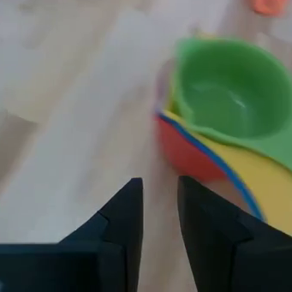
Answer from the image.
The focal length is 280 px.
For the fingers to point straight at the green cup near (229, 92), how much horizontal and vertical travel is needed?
Right: 5.6 centimetres / up: 2.1 centimetres
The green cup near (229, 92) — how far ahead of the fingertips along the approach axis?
9.7 centimetres
